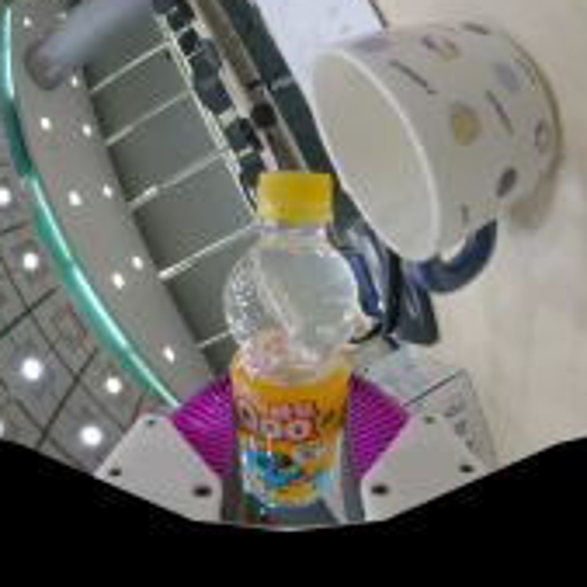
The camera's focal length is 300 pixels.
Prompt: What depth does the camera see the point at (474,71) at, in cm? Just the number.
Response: 6.1

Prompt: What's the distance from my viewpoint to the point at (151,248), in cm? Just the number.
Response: 477.1

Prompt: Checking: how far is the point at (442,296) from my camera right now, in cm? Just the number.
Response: 30.7

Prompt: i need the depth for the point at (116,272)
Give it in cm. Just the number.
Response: 346.0

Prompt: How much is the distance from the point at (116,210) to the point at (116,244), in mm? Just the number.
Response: 771

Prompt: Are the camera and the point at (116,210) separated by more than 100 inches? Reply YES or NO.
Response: YES

